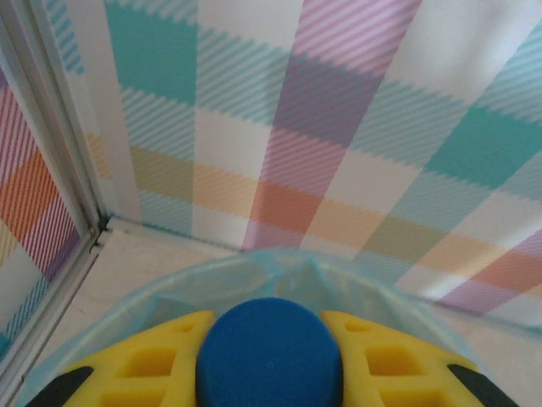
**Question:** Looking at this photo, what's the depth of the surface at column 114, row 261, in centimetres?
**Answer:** 50.5 centimetres.

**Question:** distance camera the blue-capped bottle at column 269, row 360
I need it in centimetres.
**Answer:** 6.3 centimetres.

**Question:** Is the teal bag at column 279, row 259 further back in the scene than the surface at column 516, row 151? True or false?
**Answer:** False.

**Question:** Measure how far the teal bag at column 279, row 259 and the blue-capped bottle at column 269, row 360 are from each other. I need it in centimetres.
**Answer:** 14.5 centimetres.

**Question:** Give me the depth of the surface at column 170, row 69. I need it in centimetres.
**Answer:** 33.7 centimetres.

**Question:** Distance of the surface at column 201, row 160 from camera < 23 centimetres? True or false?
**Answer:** False.

